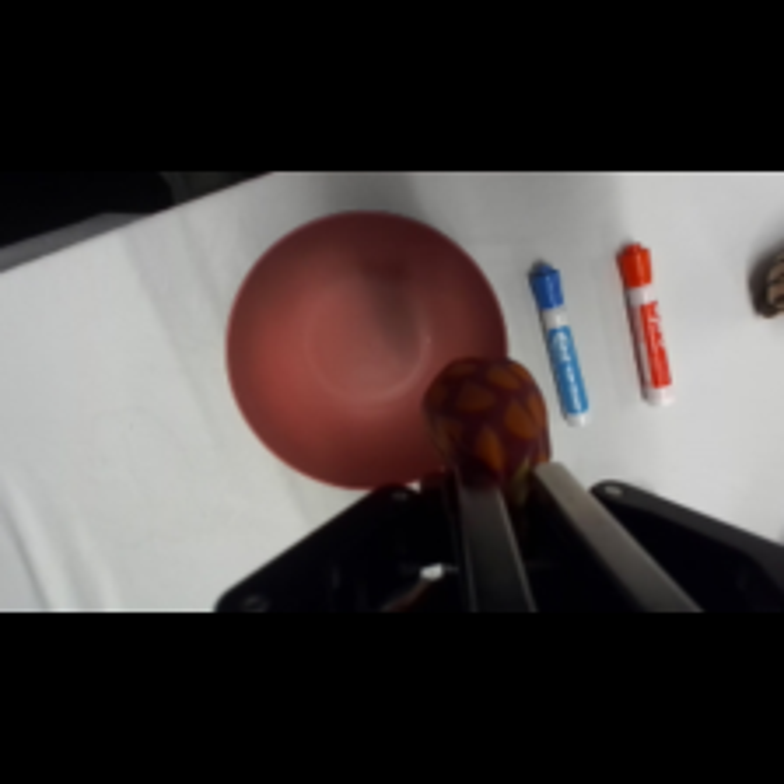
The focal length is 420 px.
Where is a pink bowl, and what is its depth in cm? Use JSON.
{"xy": [337, 337], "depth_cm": 31.3}
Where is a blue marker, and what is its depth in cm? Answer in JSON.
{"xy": [544, 281], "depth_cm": 29.5}
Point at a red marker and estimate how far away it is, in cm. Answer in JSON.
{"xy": [635, 264], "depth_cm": 29.5}
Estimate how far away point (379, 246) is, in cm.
27.3
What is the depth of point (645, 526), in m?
0.098
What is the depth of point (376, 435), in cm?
32.1
